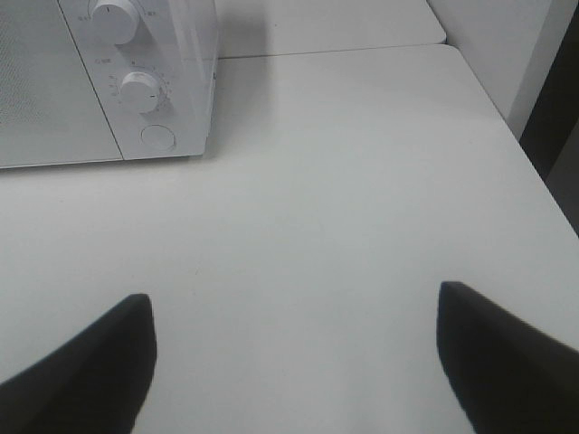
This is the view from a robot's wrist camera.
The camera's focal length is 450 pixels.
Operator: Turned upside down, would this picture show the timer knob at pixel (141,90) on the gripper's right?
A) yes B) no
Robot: A
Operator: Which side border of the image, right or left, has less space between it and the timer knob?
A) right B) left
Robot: B
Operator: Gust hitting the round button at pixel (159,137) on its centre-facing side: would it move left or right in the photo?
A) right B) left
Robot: B
